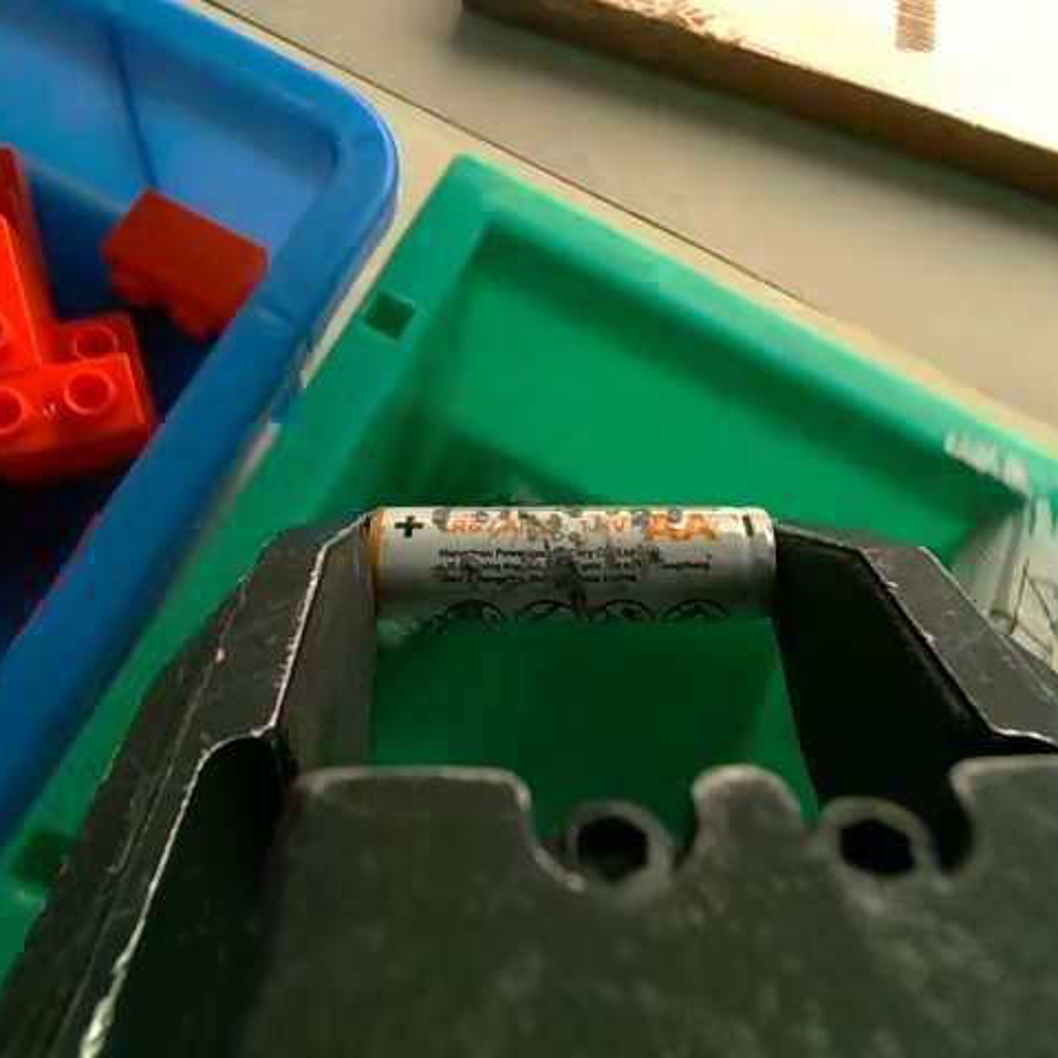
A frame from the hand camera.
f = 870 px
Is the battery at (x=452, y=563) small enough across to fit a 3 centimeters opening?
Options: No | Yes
Yes
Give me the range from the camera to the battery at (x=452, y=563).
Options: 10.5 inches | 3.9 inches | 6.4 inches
3.9 inches
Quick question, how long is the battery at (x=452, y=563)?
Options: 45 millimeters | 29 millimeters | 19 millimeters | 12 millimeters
45 millimeters
